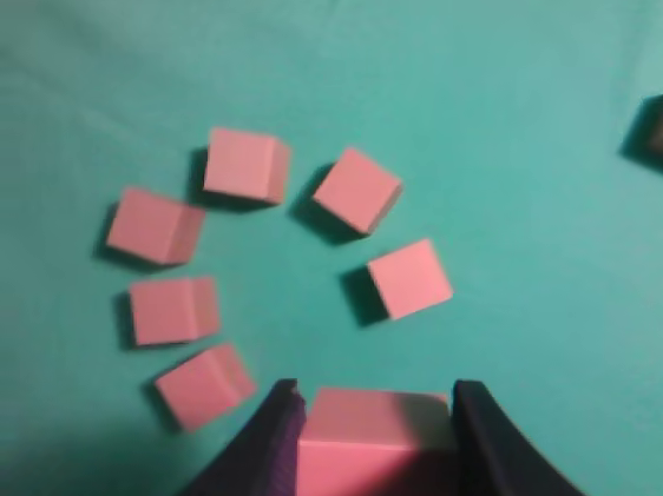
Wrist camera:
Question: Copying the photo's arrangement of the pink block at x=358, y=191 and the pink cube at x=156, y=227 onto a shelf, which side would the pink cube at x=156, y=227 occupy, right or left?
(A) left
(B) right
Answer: (A)

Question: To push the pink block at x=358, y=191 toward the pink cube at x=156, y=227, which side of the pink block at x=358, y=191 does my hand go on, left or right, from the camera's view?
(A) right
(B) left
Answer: (A)

